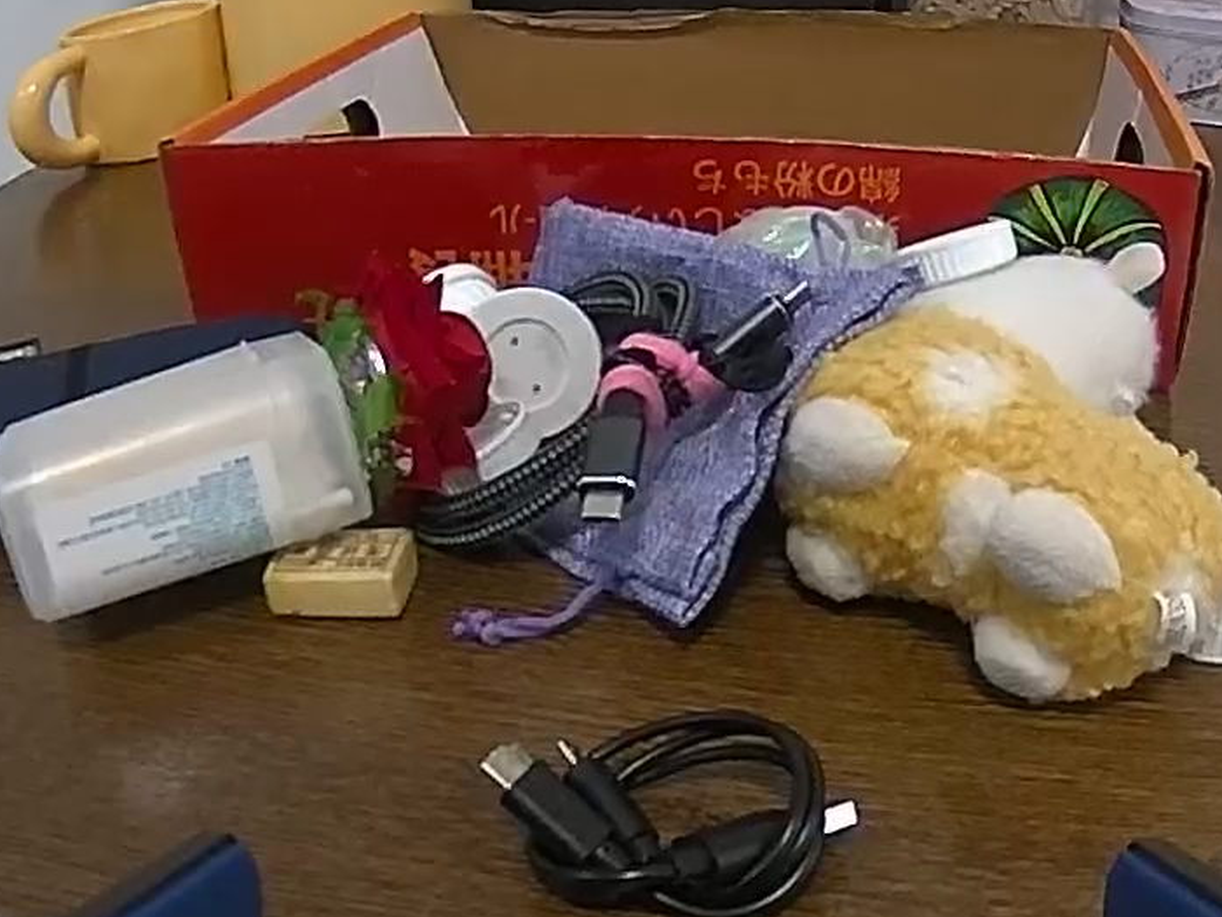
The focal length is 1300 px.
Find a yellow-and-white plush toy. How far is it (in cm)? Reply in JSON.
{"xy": [970, 459], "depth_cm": 25.0}
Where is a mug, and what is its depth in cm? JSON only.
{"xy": [138, 74], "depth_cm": 62.6}
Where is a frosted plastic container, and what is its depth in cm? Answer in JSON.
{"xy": [225, 459], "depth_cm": 27.0}
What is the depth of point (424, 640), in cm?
28.1
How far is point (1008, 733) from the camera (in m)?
0.249
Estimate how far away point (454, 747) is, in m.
0.252
